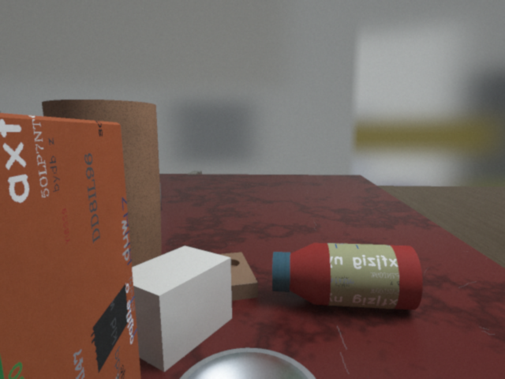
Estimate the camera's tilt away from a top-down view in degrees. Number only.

80

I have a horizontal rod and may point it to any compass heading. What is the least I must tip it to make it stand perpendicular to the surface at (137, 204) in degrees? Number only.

2

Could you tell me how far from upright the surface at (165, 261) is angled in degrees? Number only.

90

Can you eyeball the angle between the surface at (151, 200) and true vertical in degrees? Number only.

1

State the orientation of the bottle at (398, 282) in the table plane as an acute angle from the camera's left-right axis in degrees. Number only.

7

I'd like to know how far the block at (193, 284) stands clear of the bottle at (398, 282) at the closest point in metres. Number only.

0.032

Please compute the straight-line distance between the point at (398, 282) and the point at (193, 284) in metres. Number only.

0.137

